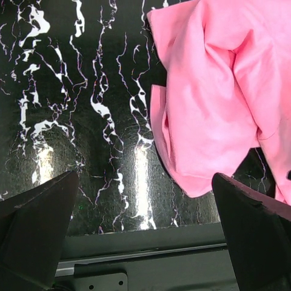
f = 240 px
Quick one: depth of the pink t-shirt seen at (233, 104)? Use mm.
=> 348 mm
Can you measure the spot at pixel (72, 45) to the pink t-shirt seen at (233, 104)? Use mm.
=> 242 mm
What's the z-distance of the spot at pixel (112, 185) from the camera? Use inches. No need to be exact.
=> 13 in
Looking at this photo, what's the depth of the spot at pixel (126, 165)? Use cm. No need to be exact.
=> 34 cm
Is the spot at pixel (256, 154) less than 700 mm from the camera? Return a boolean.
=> true
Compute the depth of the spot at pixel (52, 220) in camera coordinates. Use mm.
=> 111 mm
